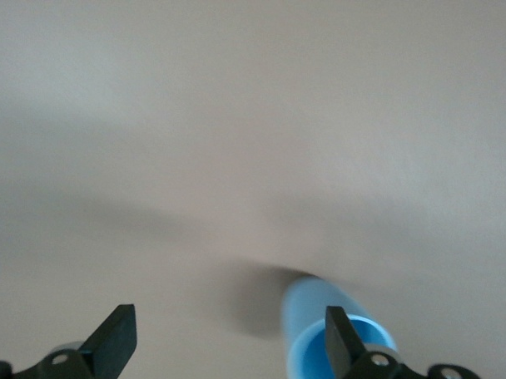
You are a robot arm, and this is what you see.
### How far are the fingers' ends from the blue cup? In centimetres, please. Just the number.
13.6

